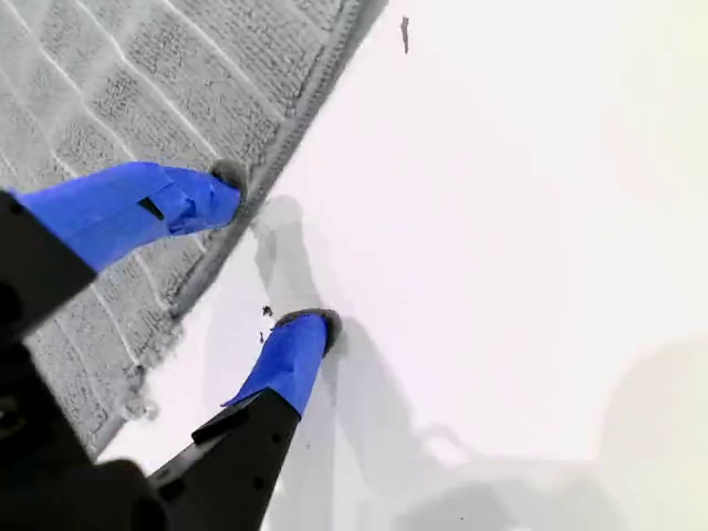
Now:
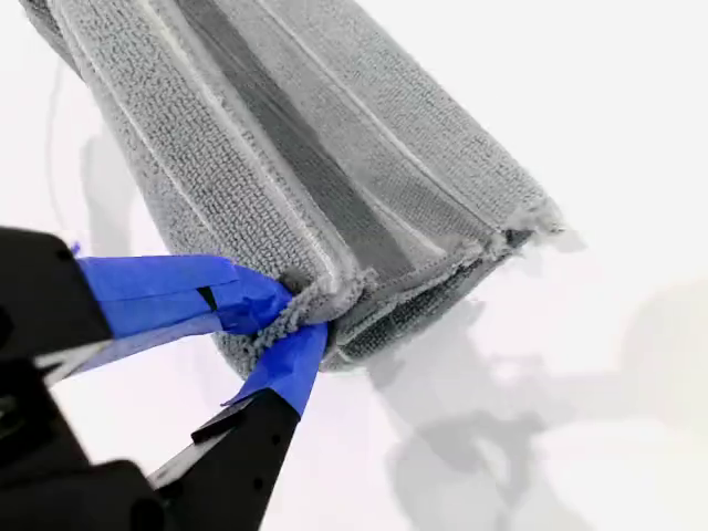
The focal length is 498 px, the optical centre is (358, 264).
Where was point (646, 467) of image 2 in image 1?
out of view
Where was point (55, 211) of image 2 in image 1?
out of view
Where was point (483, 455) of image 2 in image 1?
out of view
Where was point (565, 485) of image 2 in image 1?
out of view
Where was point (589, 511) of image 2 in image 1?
out of view
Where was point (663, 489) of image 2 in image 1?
out of view
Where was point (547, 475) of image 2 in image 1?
out of view
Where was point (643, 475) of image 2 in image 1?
out of view
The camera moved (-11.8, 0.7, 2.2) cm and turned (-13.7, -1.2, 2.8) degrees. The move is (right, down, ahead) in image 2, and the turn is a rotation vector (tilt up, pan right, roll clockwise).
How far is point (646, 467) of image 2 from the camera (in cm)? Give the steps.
Match in image 1: out of view, so can't triangulate
Depth ≈ 16.1 cm
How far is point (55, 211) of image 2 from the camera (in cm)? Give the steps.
Match in image 1: out of view, so can't triangulate
Depth ≈ 28.8 cm
